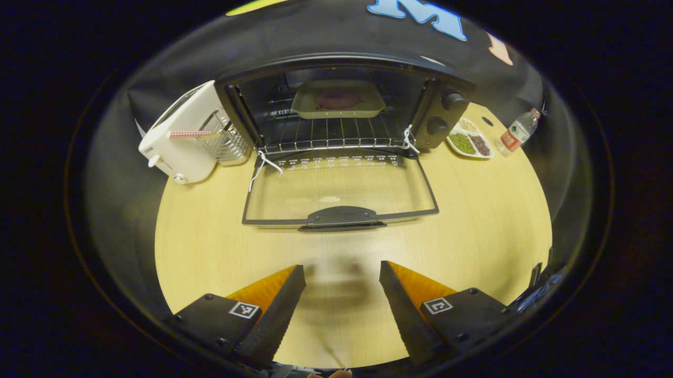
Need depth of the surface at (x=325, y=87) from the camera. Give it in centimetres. 30.4
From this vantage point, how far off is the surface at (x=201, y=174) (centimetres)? 25.6
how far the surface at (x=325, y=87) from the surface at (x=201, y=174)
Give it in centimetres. 33.6
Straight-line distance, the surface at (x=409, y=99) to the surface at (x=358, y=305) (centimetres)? 35.8
